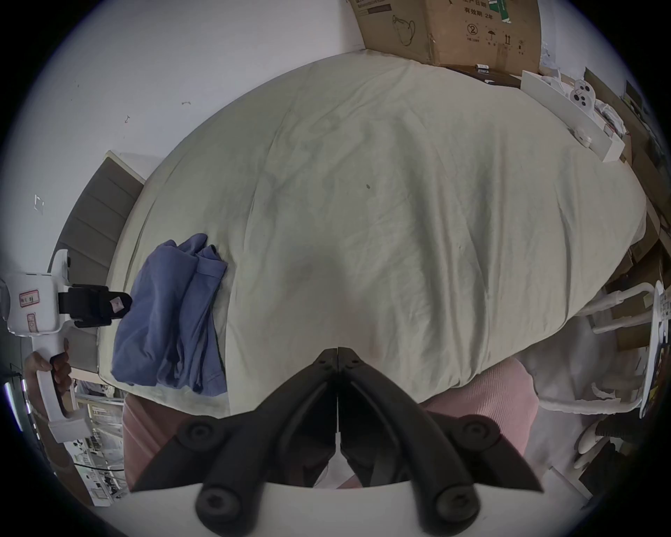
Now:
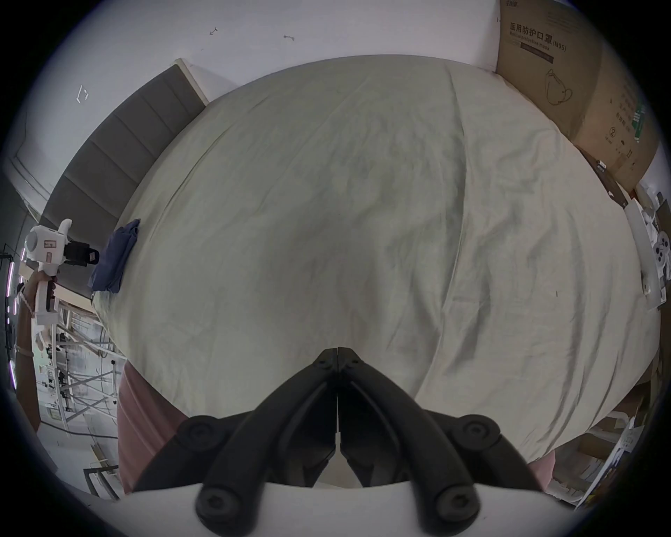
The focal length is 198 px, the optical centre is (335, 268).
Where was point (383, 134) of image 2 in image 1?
[229, 159]
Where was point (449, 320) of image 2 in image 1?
[245, 257]
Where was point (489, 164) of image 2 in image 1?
[298, 133]
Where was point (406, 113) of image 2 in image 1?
[249, 133]
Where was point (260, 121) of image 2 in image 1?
[170, 187]
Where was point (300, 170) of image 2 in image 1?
[184, 212]
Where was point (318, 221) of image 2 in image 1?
[188, 237]
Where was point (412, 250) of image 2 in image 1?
[227, 226]
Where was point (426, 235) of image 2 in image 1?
[235, 212]
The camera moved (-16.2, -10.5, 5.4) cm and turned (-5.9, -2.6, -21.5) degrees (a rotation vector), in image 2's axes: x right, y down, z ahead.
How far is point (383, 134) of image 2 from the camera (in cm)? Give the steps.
Same point in image 1: (229, 159)
Lens distortion: too large to triangulate
Depth ≈ 23.5 cm
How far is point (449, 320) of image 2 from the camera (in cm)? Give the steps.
Same point in image 1: (245, 257)
Lens distortion: too large to triangulate
Depth ≈ 14.0 cm
